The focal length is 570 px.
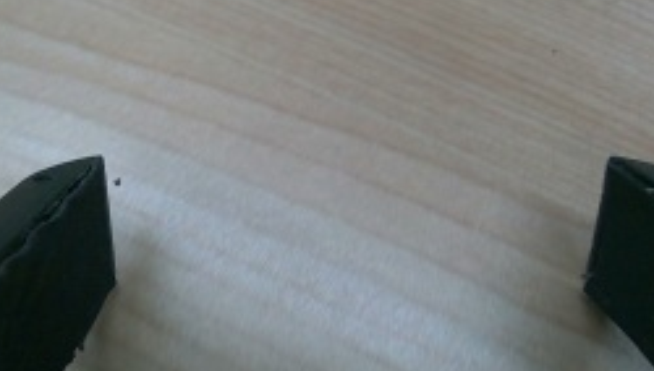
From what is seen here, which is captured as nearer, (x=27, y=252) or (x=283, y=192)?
(x=27, y=252)

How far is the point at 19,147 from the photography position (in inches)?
4.30

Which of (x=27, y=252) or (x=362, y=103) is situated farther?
(x=362, y=103)

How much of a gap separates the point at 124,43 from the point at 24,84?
0.02 meters

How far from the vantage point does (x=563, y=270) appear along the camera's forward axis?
10.5cm

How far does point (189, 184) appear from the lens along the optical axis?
0.354ft

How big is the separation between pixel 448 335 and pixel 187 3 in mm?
87

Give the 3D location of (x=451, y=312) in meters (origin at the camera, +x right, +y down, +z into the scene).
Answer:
(0.021, 0.022, 0.101)

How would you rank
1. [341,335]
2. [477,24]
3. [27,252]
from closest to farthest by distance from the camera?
[27,252], [341,335], [477,24]

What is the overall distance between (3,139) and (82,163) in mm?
41

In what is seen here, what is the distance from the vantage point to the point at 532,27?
0.403ft

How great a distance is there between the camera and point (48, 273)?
0.223 ft

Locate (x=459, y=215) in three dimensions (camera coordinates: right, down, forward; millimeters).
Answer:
(24, 5, 108)

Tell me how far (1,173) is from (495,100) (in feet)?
0.33

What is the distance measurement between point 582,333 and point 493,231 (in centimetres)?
2.2

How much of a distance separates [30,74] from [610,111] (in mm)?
120

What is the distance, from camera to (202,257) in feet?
0.34

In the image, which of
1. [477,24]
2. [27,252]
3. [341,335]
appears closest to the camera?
[27,252]

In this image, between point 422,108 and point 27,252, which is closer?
point 27,252

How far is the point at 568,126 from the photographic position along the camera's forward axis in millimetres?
115

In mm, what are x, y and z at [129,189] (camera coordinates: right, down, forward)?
(-38, 1, 107)

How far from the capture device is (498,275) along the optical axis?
0.10 meters

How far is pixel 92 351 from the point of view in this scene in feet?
0.32
